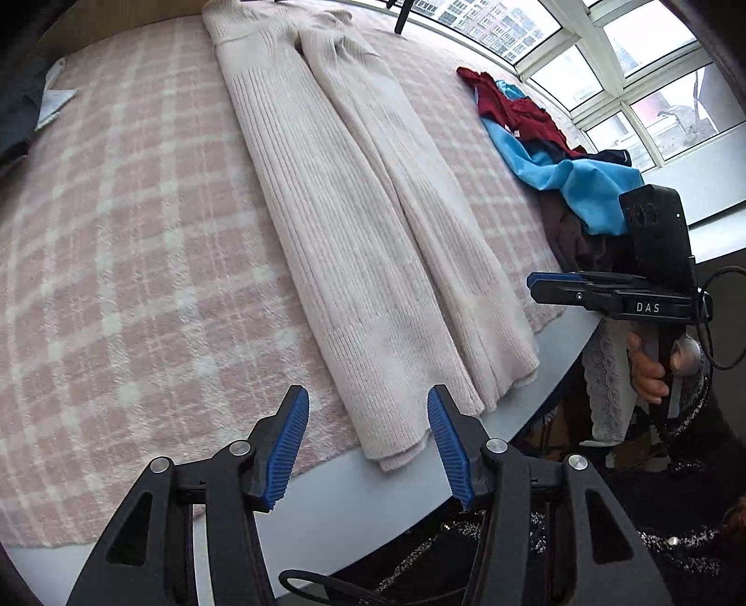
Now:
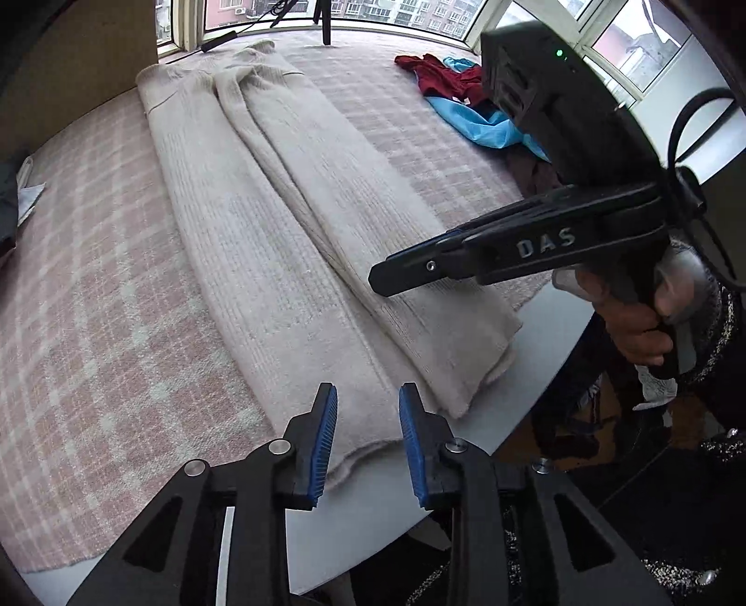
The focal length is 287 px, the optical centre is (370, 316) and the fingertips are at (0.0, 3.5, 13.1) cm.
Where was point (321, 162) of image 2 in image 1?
[404, 158]
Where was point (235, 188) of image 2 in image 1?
[335, 160]
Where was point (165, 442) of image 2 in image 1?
[206, 423]
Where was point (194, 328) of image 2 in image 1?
[256, 301]
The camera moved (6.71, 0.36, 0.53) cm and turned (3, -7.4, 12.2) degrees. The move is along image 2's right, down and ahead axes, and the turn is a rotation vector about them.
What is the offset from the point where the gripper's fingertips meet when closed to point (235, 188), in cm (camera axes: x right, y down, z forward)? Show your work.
Same point in image 1: (335, 160)
Lens distortion: too large to triangulate
Estimated depth ≈ 18.2 cm
Right of the camera ≈ -10.1 cm
Down from the camera ≈ -9.6 cm
From the fingertips = (right, down, depth) - fingertips = (-10.1, -9.6, 18.2) - (0.0, 3.5, 13.1) = (-10.1, -13.1, 5.1) cm
Would closing now pinch that exact spot? no
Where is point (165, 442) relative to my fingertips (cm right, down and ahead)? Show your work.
Same point in image 1: (206, 423)
Lens distortion: too large to triangulate
Estimated depth ≈ 12.7 cm
Right of the camera ≈ -12.3 cm
Down from the camera ≈ 7.6 cm
From the fingertips = (right, down, depth) - fingertips = (-12.3, 7.6, 12.7) - (0.0, 3.5, 13.1) = (-12.3, 4.1, -0.4) cm
Would closing now pinch that exact spot? no
